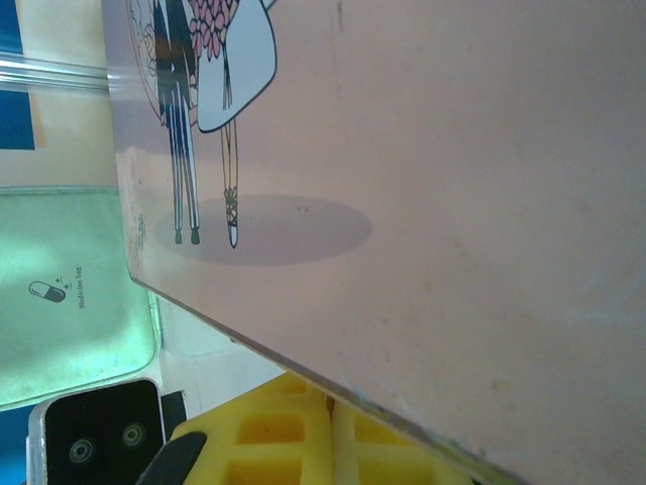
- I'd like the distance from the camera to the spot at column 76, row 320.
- 19.4 inches
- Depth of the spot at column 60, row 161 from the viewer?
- 22.3 inches
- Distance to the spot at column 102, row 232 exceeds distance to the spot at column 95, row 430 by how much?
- 14.9 inches
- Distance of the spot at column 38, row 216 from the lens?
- 19.2 inches
